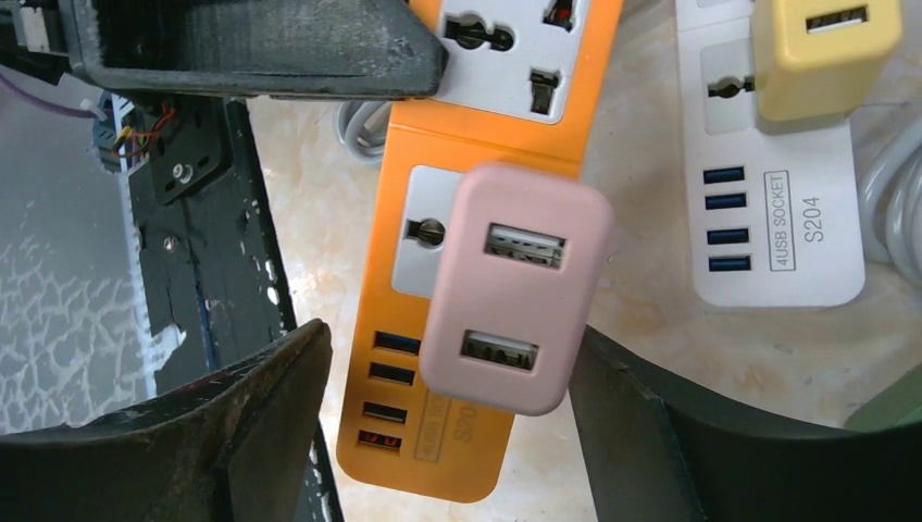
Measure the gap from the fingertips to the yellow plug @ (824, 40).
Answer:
Approx. 12.6 centimetres.
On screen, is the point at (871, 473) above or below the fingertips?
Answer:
Below.
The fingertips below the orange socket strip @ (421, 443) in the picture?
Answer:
No.
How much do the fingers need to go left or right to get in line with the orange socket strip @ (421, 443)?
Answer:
0.7 centimetres left.
